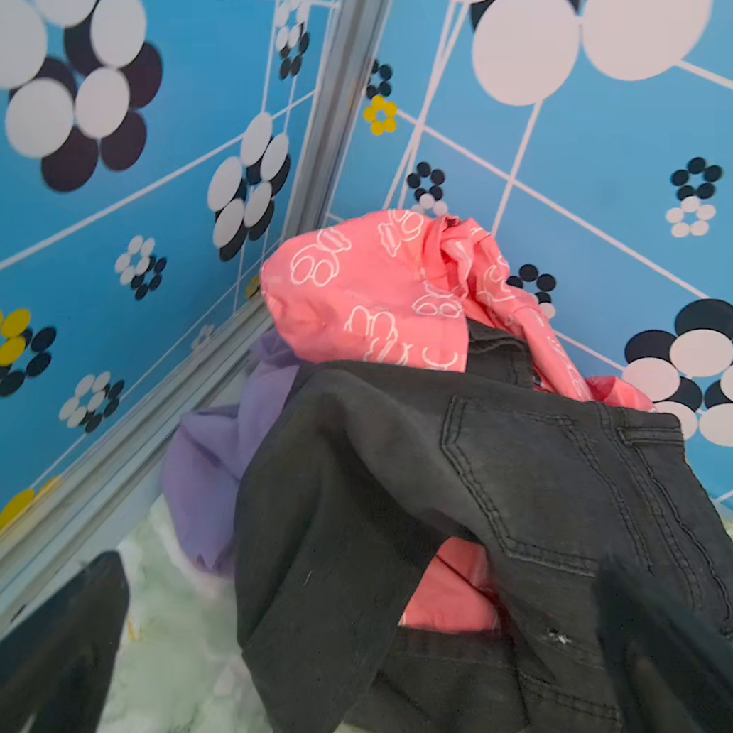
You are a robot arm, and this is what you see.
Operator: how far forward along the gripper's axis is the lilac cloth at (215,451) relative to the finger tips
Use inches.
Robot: 8.8 in more.
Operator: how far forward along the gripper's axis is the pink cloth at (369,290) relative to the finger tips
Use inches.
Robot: 11.4 in more.
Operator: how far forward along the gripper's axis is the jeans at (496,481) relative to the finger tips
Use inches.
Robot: 5.8 in more.
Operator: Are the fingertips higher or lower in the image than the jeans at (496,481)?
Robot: The fingertips are lower in the image.
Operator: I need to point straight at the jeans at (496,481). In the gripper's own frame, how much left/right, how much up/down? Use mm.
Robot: The alignment correction needed for the jeans at (496,481) in the tool frame is 90 mm to the right and 125 mm down.
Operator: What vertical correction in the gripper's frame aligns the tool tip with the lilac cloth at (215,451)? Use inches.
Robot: Move the gripper 6.7 in down.
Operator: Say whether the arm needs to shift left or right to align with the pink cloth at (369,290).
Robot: Looks like right.
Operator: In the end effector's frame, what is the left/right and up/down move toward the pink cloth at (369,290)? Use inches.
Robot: You'd move 0.8 in to the right and 2.9 in down.
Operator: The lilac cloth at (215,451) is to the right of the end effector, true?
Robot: no
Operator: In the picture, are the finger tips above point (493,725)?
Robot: Yes.
